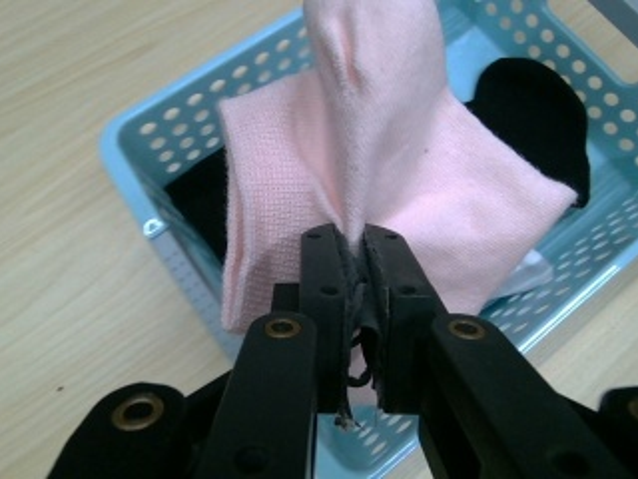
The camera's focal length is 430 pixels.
Please give distance of the surface at 214,252 from the pink sock at 375,150. Reply in plain English.

About 18.6 cm, straight-line.

The pink sock at 375,150 vs the basket at 132,150, which is nearer the lens? Reply in plain English.

Going with the pink sock.

Depth to the surface at 214,252, please. Reply in plain English.

27.4 cm from the camera.

